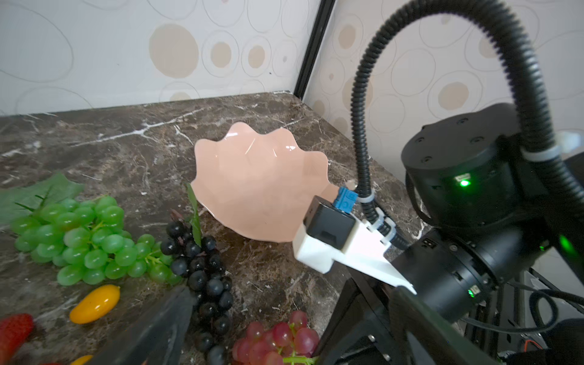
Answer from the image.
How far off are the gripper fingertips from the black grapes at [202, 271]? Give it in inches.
6.7 in

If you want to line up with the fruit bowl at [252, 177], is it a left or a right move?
left

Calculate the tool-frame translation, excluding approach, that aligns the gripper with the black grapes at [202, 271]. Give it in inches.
left: 3.8 in / down: 3.9 in

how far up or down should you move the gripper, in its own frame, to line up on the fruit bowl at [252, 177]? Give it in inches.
down: 3.2 in

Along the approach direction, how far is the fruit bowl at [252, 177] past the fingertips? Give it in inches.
11.8 in

